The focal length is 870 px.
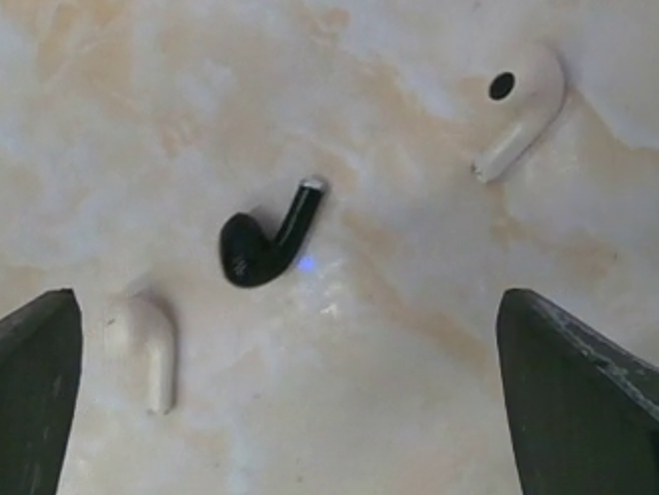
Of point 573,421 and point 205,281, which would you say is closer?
point 573,421

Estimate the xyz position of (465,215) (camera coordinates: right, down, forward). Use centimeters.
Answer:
(3.1, -0.8, 19.9)

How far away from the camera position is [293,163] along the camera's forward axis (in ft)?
0.69

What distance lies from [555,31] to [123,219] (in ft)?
0.39

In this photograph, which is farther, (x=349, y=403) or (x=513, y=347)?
(x=349, y=403)

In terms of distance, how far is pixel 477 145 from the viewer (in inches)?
7.73

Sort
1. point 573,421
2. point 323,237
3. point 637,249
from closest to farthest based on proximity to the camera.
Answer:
point 573,421
point 637,249
point 323,237

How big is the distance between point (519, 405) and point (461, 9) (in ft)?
0.32

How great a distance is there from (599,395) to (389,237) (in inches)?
4.24

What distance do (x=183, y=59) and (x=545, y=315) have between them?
127 millimetres

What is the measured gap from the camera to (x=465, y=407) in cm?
20.5

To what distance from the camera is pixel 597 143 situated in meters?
0.19

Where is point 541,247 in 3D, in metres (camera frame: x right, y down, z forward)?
(0.047, 0.000, 0.194)

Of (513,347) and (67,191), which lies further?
(67,191)

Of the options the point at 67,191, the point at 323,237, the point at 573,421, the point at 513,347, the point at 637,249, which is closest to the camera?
the point at 573,421

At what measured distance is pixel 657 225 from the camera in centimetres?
18.6

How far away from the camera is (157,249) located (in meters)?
0.23

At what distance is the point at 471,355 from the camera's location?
20.3 cm

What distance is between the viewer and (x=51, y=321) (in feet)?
0.42

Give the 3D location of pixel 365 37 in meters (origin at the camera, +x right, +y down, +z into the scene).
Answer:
(0.008, -0.050, 0.202)

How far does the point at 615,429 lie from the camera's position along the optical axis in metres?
0.10
